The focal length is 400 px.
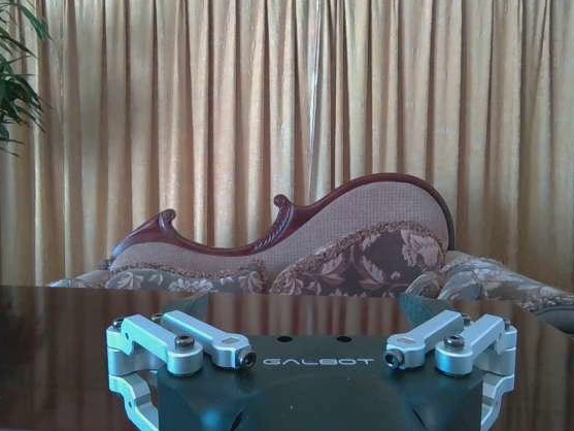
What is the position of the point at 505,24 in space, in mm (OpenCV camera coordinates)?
(1300, -1139, 2362)

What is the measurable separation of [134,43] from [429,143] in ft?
6.309

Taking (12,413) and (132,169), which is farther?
(132,169)

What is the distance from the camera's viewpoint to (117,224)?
101.84 inches

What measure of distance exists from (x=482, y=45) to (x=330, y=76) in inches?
36.32

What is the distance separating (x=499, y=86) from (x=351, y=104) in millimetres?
884

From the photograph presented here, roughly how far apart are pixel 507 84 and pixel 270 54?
4.691 feet

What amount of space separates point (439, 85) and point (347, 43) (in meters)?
0.606

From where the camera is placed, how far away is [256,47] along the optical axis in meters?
2.435

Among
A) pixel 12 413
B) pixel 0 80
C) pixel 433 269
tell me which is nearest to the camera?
pixel 12 413

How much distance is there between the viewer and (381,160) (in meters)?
2.468

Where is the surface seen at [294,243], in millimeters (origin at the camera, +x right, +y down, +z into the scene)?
(34, 134, 1924)

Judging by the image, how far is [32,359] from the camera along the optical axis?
484 mm

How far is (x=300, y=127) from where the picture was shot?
2.437m

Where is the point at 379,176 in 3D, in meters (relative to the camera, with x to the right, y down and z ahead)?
(0.441, -0.185, 1.918)

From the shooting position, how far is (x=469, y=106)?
239.4cm

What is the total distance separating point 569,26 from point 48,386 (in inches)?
117.89

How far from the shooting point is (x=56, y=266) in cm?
259.1

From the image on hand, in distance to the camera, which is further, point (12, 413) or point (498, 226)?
point (498, 226)

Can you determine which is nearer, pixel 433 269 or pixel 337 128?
pixel 433 269

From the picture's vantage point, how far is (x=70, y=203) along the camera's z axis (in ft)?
8.367

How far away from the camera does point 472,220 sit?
7.990ft

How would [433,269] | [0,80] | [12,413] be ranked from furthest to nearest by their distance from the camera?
[0,80] > [433,269] > [12,413]
